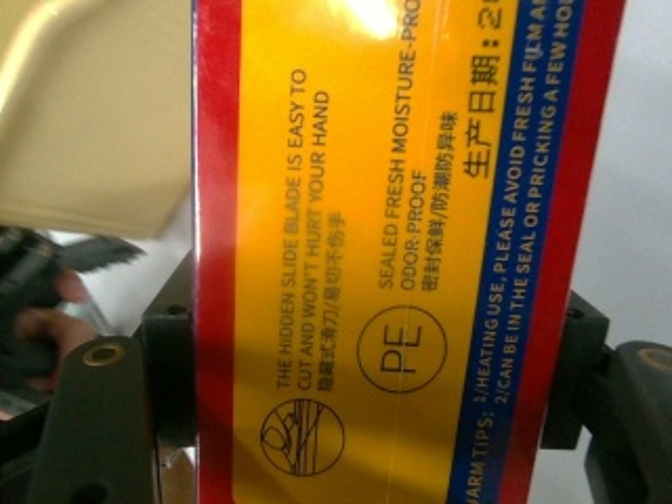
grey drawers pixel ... Not in this picture.
